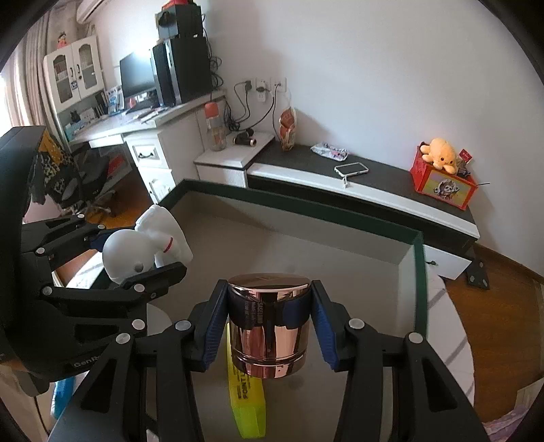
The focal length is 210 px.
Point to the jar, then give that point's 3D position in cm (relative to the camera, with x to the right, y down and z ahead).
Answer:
(268, 326), at (0.0, 4.3, 9.0)

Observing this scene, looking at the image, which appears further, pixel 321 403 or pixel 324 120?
pixel 324 120

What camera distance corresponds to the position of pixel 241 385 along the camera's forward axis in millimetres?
124

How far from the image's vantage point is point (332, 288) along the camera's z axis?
0.193 metres

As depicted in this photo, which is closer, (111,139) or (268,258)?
(268,258)

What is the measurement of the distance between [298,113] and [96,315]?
3.735 feet

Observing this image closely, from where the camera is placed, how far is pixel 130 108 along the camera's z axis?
1205mm

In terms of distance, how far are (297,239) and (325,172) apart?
740 mm

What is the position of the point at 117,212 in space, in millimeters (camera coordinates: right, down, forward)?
(-1264, -169, 1435)

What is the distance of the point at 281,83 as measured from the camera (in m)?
0.873

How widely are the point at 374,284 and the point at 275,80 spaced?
1.077m

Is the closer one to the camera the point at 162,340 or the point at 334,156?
the point at 162,340

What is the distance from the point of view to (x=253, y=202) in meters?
0.226

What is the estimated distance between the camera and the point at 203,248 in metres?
0.234

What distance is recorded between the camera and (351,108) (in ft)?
2.733

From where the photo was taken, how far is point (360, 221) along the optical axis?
18.9 cm

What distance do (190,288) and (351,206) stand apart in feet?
2.641

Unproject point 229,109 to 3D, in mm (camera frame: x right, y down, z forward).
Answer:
(-225, -727, 1071)
